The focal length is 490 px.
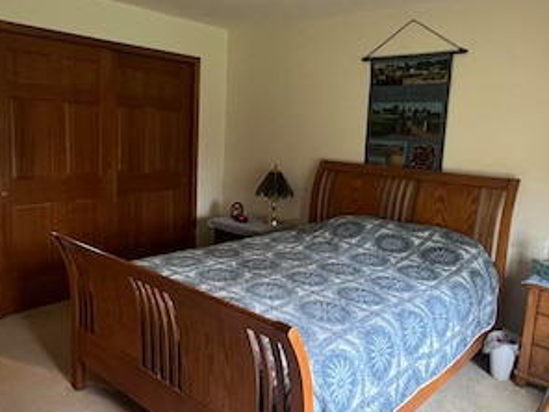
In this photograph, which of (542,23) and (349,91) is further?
(349,91)

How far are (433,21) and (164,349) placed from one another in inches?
112

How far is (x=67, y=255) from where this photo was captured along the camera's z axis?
8.18ft

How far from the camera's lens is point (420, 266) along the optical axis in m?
2.86

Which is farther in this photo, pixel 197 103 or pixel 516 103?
pixel 197 103

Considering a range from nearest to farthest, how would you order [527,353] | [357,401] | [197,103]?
[357,401] → [527,353] → [197,103]

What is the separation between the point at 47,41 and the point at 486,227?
10.9ft

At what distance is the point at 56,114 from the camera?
142 inches

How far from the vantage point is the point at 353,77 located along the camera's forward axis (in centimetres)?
386

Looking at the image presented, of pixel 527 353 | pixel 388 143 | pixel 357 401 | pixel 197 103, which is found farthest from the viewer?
pixel 197 103

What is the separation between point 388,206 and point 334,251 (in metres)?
0.72

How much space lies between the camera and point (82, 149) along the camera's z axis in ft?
12.5

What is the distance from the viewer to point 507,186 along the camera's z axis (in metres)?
3.14

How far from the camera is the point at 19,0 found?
10.6 ft

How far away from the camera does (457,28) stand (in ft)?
11.0

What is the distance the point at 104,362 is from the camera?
2.44 metres

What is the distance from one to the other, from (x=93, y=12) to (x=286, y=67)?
1629 mm

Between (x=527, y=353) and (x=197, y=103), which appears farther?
(x=197, y=103)

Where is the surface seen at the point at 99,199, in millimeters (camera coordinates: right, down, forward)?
(-1456, -58, 4014)

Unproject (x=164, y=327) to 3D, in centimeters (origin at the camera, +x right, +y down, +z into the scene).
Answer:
(-46, 51, 204)

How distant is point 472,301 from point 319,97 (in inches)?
83.1

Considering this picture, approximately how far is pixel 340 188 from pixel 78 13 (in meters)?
2.38

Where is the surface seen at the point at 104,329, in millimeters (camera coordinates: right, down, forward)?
(-847, 613, 2416)
